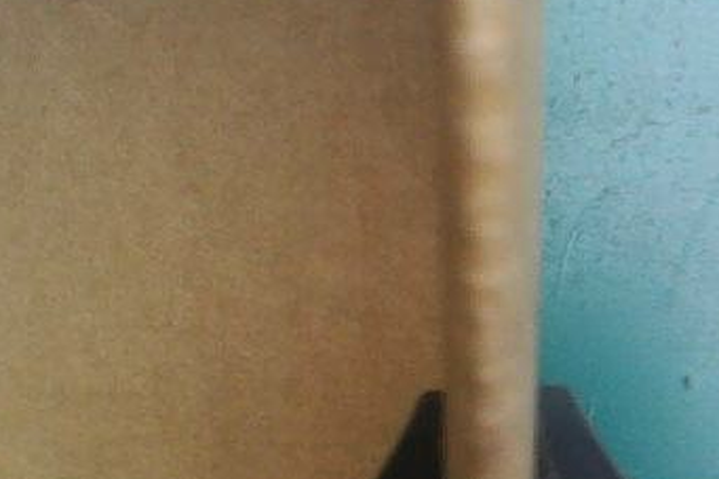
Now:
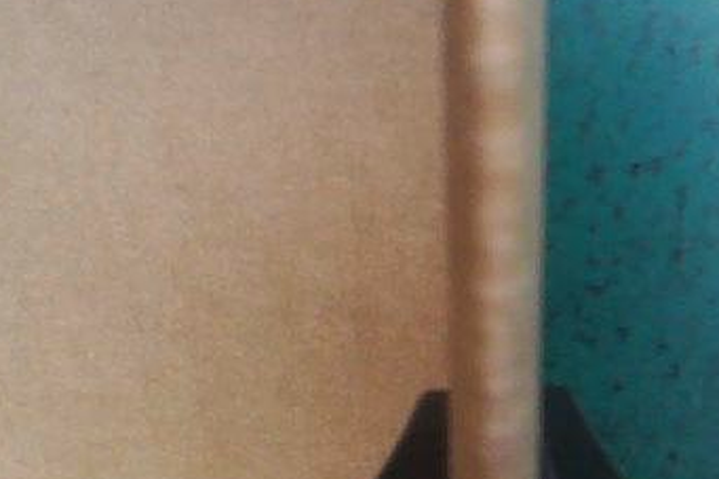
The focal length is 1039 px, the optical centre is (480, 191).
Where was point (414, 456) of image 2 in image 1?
on the gripper
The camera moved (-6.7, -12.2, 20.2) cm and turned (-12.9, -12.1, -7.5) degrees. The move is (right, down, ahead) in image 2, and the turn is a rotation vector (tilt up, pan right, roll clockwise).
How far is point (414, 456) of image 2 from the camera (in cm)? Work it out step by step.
Same point in image 1: it moves with the camera, so can't triangulate
Estimated depth ≈ 10.1 cm
